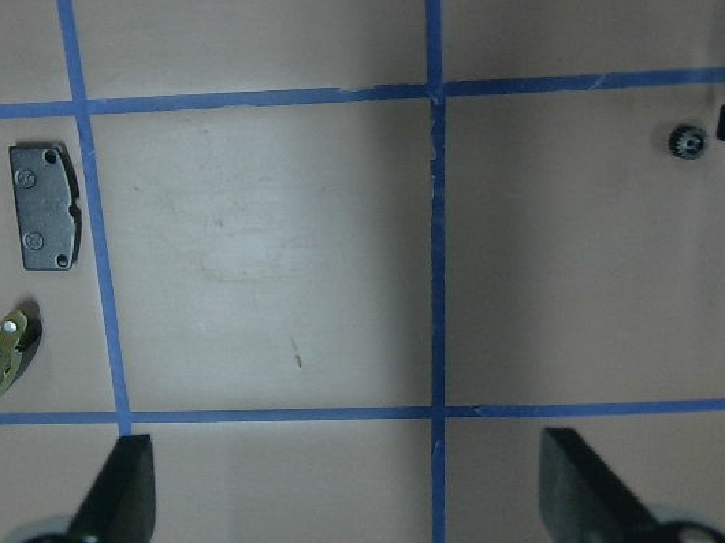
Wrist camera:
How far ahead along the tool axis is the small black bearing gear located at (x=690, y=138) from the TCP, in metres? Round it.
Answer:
0.26
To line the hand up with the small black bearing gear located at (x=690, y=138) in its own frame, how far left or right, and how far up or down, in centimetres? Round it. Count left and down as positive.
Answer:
[-25, -8]
